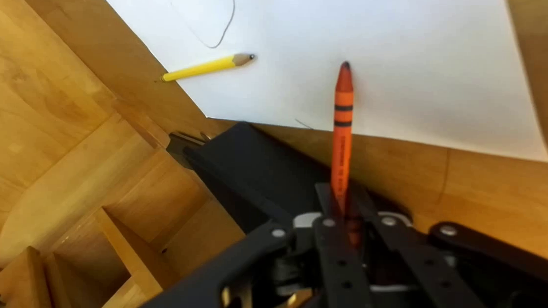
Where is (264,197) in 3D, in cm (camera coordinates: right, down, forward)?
(-0.6, 2.6, 21.7)

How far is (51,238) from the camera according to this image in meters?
0.603

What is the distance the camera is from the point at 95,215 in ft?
1.756

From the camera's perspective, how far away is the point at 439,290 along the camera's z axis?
0.085 metres

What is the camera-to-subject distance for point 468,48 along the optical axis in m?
0.106

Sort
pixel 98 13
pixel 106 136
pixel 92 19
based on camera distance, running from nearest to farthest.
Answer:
1. pixel 98 13
2. pixel 92 19
3. pixel 106 136

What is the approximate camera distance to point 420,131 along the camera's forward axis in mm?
148

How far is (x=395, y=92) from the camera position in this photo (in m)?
0.141

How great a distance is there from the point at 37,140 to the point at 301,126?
0.541m

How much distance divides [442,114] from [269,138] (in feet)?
0.472

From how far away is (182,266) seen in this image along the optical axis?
1.917 ft

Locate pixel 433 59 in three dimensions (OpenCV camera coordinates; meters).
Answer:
(0.052, -0.031, 0.117)

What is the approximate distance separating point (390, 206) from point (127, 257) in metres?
0.332

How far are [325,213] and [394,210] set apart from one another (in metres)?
0.086

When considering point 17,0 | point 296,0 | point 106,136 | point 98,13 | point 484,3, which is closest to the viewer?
point 484,3

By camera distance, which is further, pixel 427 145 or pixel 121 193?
pixel 121 193

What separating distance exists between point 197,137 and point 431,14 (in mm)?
360

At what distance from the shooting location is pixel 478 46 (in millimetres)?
104

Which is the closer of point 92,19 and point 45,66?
point 92,19

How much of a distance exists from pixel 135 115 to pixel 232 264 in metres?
0.540

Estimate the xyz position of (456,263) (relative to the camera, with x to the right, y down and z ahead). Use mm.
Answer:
(57, 34, 112)

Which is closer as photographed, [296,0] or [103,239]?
[296,0]

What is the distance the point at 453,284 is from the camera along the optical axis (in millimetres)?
87
